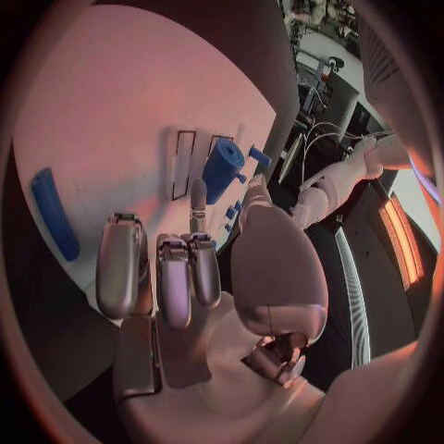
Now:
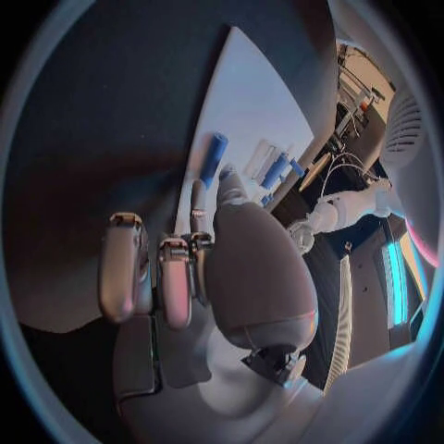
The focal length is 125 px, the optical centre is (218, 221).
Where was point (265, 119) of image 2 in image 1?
[147, 94]
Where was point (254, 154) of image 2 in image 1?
[162, 162]
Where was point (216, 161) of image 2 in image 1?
[61, 215]
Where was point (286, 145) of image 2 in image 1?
[229, 129]
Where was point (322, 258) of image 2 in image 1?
[317, 241]
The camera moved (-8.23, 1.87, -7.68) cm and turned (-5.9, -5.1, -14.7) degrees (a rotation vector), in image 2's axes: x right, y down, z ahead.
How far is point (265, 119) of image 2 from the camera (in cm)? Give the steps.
Match in image 1: (147, 94)
Lens distortion: too large to triangulate
Estimated depth ≈ 13.2 cm
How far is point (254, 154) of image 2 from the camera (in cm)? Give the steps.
Match in image 1: (162, 162)
Lens distortion: too large to triangulate
Estimated depth ≈ 17.5 cm
